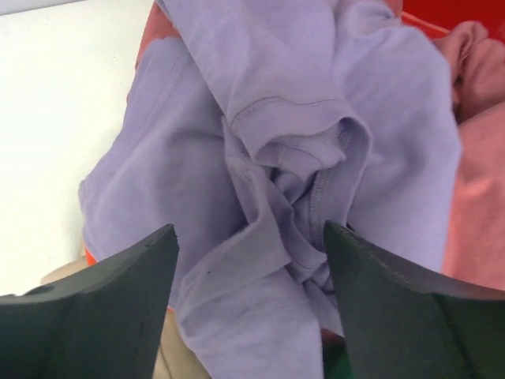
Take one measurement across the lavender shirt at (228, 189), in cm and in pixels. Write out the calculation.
Real span ≈ 23.6 cm
Edge pixels: (79, 189), (452, 189)
Span in pixels = 452 − 79 = 373 px
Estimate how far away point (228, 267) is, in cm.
15.7
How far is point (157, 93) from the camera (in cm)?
18.8
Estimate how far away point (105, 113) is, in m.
0.323
